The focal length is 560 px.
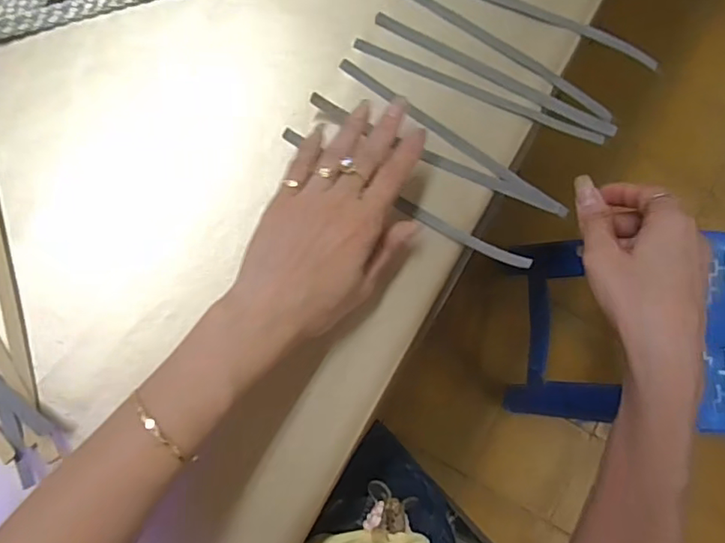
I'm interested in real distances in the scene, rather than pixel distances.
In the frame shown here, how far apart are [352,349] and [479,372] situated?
2.599 feet

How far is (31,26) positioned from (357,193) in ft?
0.805

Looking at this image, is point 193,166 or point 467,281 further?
point 467,281

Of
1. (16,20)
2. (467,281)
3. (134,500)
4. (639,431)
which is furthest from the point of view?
(467,281)

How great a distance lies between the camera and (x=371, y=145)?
0.349 metres

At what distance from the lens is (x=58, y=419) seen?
344 millimetres

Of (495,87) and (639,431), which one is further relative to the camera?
(495,87)

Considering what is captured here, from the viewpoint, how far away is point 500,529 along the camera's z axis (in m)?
1.067

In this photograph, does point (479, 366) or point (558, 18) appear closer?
point (558, 18)

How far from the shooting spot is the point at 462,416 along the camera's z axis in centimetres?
112.9

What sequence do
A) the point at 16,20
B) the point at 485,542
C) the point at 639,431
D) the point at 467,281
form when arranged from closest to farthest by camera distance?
the point at 639,431, the point at 16,20, the point at 485,542, the point at 467,281

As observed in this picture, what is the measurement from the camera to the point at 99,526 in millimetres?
245

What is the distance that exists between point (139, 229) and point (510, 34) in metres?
0.301

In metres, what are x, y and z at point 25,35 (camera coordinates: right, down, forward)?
(-0.222, -0.155, 0.367)

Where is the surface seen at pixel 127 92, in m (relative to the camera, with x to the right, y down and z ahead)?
(-0.159, -0.121, 0.377)

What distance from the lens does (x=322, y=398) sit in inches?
14.48

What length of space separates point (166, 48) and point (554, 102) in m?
0.277

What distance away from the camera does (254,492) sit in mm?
360

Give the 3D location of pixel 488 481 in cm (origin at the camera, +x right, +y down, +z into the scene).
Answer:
(24.6, 41.2, 109.5)

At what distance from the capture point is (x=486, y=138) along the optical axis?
0.407 meters

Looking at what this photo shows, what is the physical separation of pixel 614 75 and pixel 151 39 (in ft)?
3.558

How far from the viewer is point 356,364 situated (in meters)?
0.374
